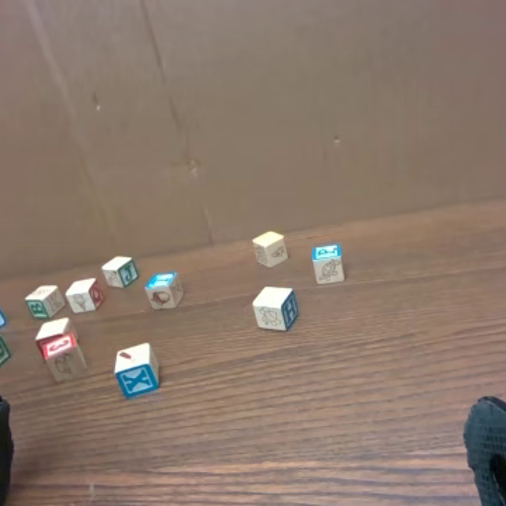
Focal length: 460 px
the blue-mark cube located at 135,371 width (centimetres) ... 4
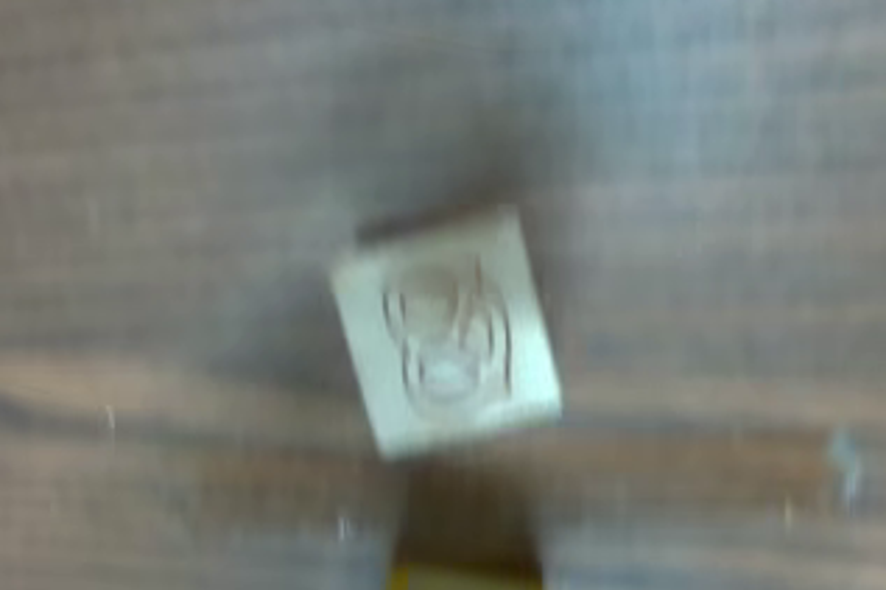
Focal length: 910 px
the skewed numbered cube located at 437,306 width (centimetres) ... 3
